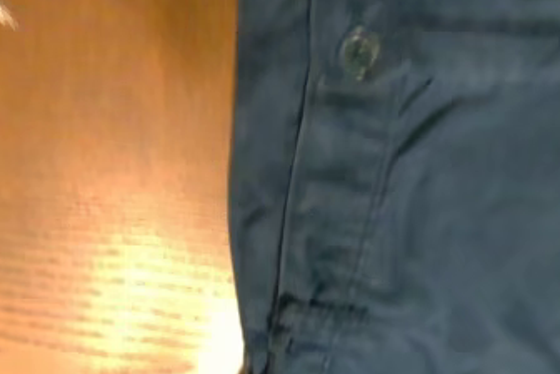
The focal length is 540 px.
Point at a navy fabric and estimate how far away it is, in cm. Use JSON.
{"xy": [502, 147], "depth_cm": 24.3}
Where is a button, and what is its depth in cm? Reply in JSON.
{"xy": [362, 40], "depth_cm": 22.7}
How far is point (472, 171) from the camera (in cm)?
24.5
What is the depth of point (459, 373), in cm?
27.4
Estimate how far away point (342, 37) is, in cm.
22.6
